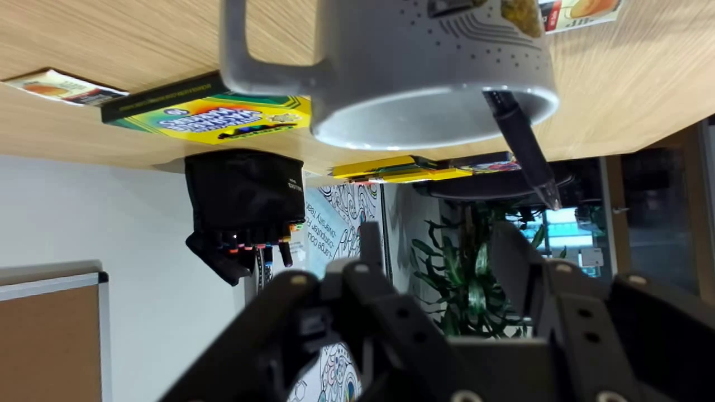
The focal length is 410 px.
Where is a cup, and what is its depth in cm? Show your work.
Pixel: (391, 62)
Edge pixels: (220, 75), (553, 75)
Apparent size = 553 − 220 = 333 px
Physical size ≈ 10.9 cm
Depth = focal length × physical size / apparent size = 410 × 10.9 / 333 = 13.4 cm
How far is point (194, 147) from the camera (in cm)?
58.1
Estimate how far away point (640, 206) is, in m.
4.361
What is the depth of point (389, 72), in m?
0.124
